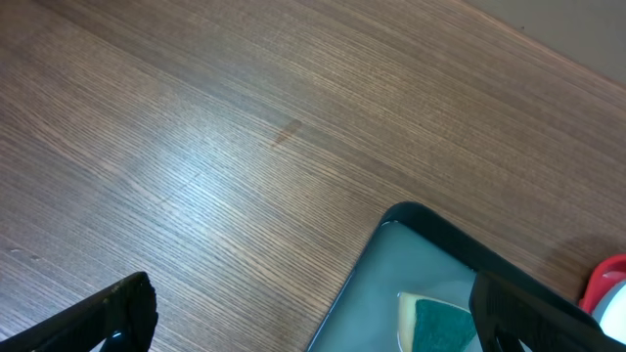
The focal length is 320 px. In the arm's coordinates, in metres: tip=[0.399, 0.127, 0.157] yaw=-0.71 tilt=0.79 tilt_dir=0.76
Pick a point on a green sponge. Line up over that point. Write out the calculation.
Green sponge: at (437, 329)
Spot straight below the gripper: (291, 286)
Offset right in the picture ≈ 0.104 m
Offset up in the picture ≈ -0.029 m
Picture right, in the arm's axes = (cos(yaw), sin(yaw)) = (cos(-0.71), sin(-0.71)) = (0.758, -0.652)
Picture up, in the arm's axes = (-sin(yaw), cos(yaw)) = (0.652, 0.758)
Move = offset right · picture right + offset up · picture up = 0.104 · (0.758, -0.652) + (-0.029) · (0.652, 0.758) = (0.060, -0.090) m
New position = tip + move = (0.399, 0.127) + (0.060, -0.090) = (0.459, 0.037) m
Distance to move = √(0.060² + (-0.090)²) = 0.108 m
Lined up to begin with (within 0.02 m)? 0.108 ≥ 0.02, so no
